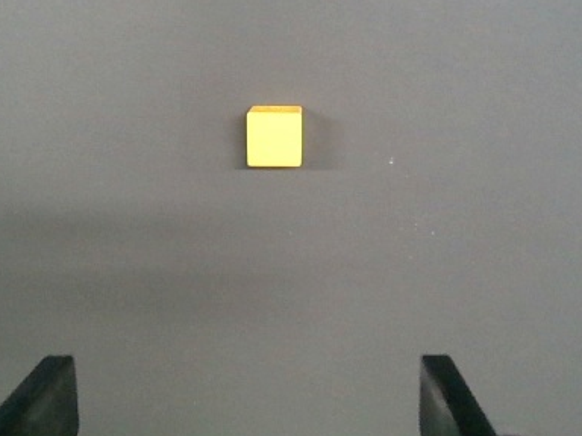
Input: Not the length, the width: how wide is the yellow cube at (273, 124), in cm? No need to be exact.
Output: 5 cm
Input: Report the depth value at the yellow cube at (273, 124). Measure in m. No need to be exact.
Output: 0.54 m
